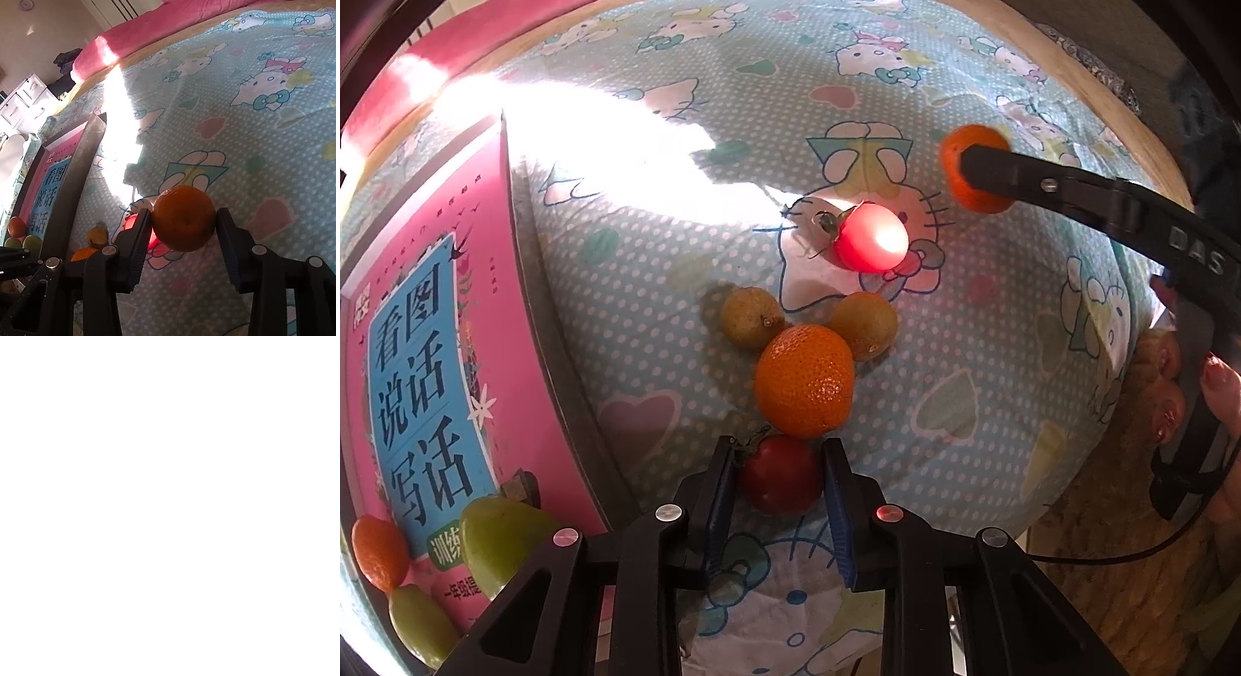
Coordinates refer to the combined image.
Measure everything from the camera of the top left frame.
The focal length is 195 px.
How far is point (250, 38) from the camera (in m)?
0.293
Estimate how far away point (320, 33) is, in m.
0.218
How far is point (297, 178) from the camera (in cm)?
12.3
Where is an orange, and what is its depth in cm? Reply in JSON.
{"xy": [184, 219], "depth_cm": 10.2}
